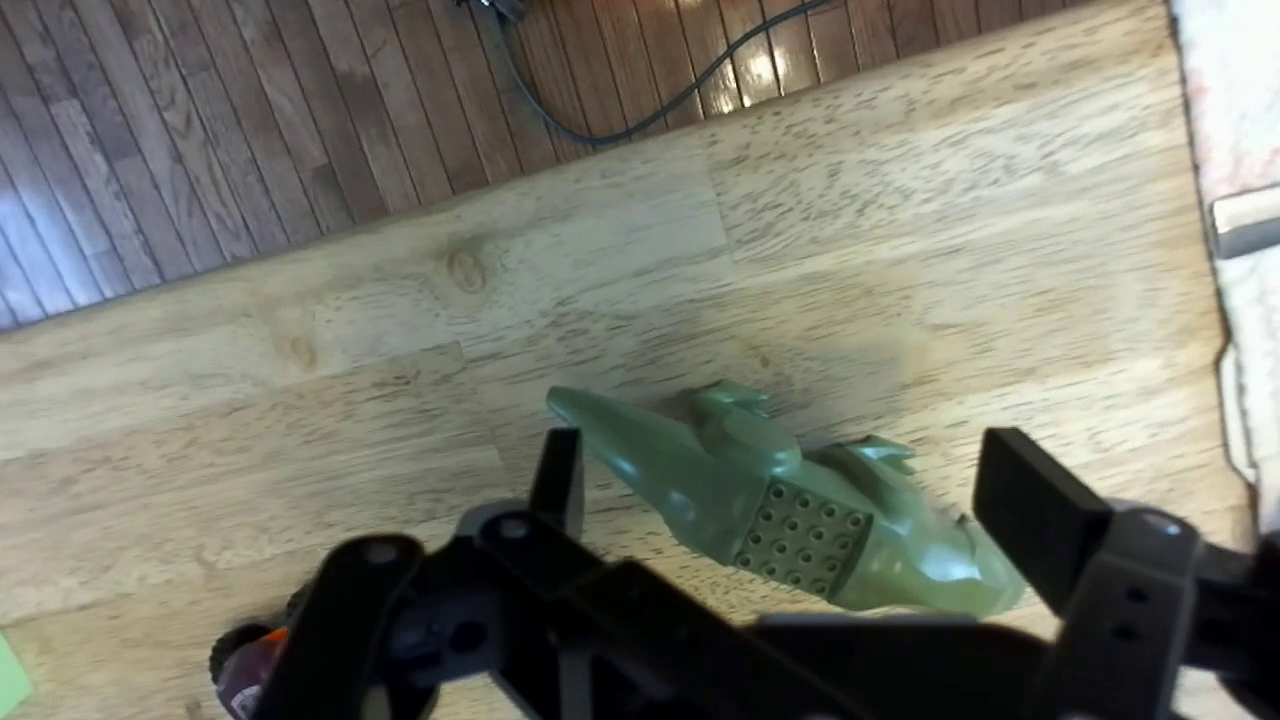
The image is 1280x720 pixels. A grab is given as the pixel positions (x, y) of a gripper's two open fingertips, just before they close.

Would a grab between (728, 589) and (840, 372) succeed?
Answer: Yes

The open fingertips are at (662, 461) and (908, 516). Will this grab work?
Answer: No

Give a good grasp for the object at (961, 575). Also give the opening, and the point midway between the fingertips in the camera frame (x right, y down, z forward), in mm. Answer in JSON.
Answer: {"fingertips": [[769, 587], [821, 387]], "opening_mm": 71, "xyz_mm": [47, 40, 233]}

